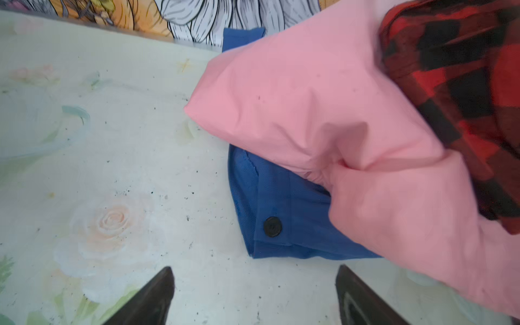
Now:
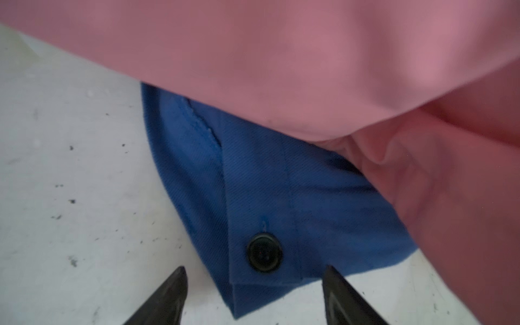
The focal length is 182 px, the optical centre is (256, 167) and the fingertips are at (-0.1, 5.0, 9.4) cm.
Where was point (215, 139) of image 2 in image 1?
[256, 172]
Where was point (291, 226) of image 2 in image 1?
[288, 215]
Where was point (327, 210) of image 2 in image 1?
[310, 211]
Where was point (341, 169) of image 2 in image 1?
[320, 192]
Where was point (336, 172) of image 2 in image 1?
[316, 193]
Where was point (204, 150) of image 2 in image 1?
[251, 177]
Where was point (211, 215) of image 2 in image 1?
[249, 209]
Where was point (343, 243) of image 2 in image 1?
[316, 231]
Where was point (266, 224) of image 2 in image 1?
[275, 213]
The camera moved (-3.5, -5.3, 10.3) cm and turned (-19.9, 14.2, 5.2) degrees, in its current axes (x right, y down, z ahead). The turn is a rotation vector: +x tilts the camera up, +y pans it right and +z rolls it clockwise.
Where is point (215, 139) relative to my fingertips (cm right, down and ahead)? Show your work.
Same point in image 1: (256, 172)
Lens distortion: small, but non-square pixels can throw off triangulation
Estimated depth ≈ 10.4 cm
Right of the camera = (x - centre x) · depth / focal length = (215 - 256) · 10.4 / 182 = -2.3 cm
Down from the camera = (y - centre y) · depth / focal length = (139 - 167) · 10.4 / 182 = -1.6 cm
Offset = (right, down, depth) - fingertips = (-2.3, -1.6, 10.4) - (-0.1, 5.0, 9.4) = (-2.2, -6.6, 1.0) cm
Between the fingers? no
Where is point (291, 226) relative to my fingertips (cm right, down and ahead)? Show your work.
Same point in image 1: (288, 215)
Lens distortion: small
With the camera's turn undone = (288, 215) rotated by (19.9, -14.2, -5.2) degrees = (243, 149)
Disparity in y = 149 - 226 = -77 px
Pixels from centre = 149 - 167 = -18 px
Depth = (focal length · move down - pixels from centre · move ahead) / disparity = (182 · (-5.3) - (-18) · 10.3) / (-77) = (-964.6 - (-185.4)) / (-77) = -779.2 / (-77) = 10.1 cm
Right of the camera ≈ 2.0 cm
Down from the camera ≈ 3.0 cm
Offset = (right, down, depth) - fingertips = (2.0, 3.0, 10.1) - (-0.1, 5.0, 9.4) = (2.1, -2.0, 0.7) cm
Between the fingers? maybe
